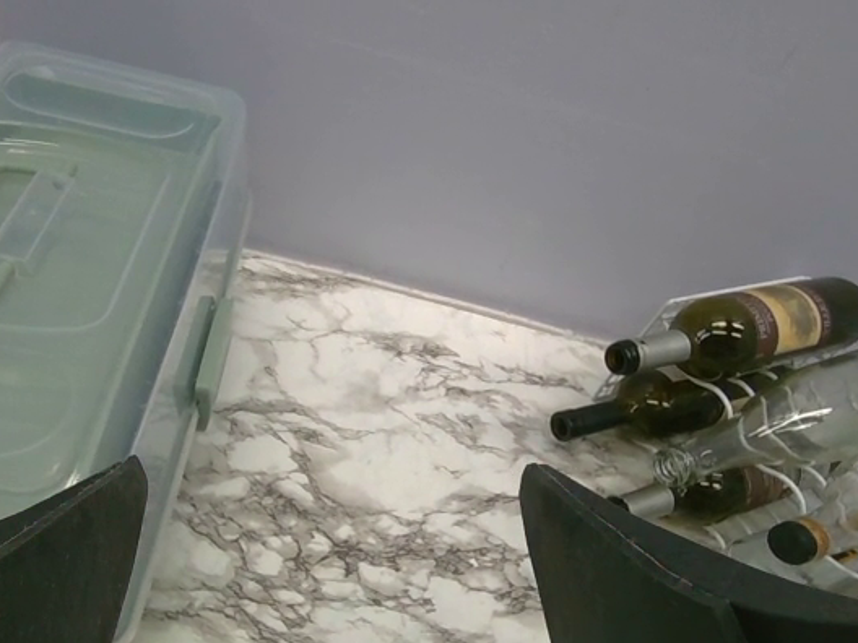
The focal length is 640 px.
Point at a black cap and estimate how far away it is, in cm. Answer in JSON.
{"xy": [790, 539], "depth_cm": 42.3}
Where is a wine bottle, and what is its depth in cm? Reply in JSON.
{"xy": [725, 333], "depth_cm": 52.5}
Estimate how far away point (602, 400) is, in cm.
64.9
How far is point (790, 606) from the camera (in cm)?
6.7
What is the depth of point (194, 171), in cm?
45.1
